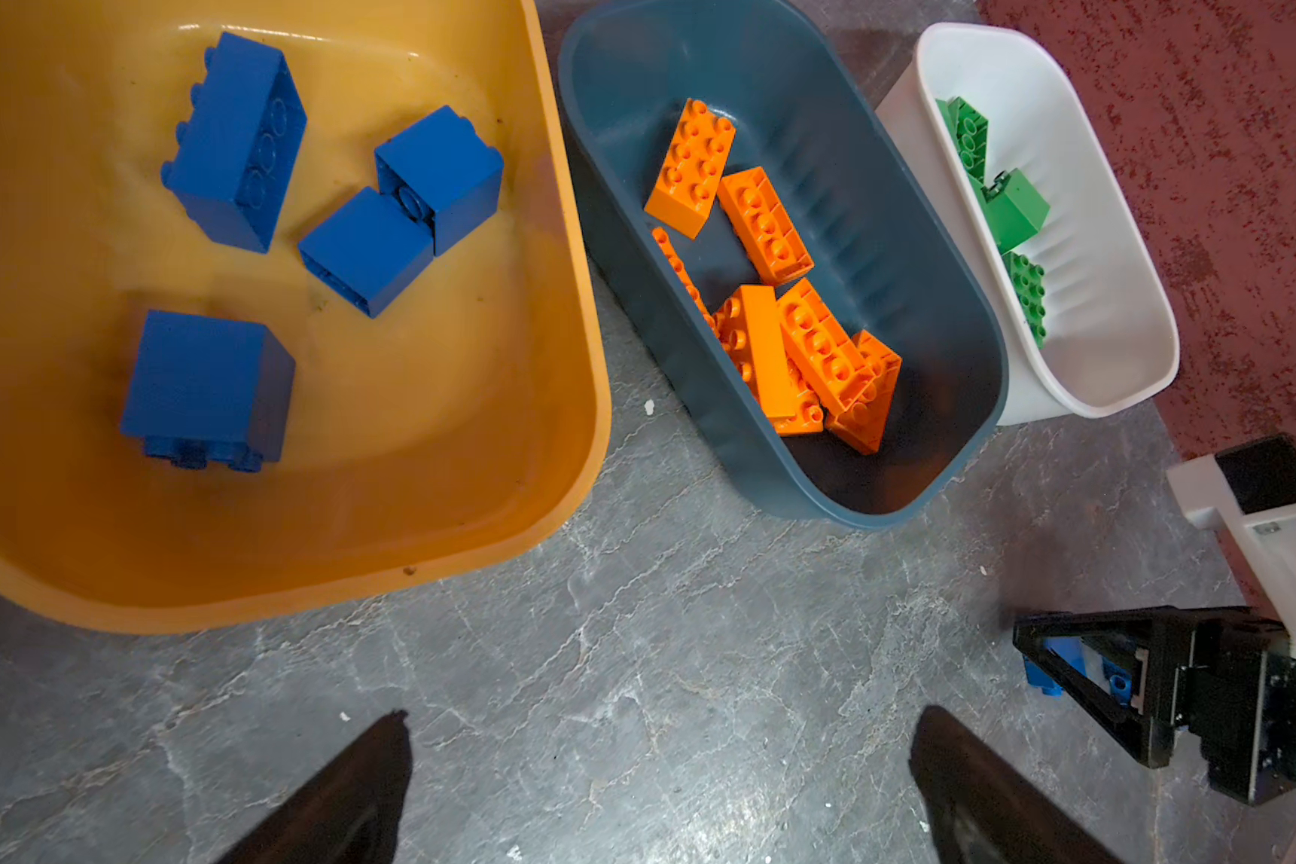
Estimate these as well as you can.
With the gripper fingers opening to 2 inches, is the orange brick at (x=680, y=202) narrow enough to fit between them? Reply YES or NO. YES.
where is the yellow tub at (x=449, y=403) relative to the orange brick at (x=680, y=202) in camera left/right, up/down, forward/back terms? [inches] left: 4.0, down: 4.0 and back: 1.8
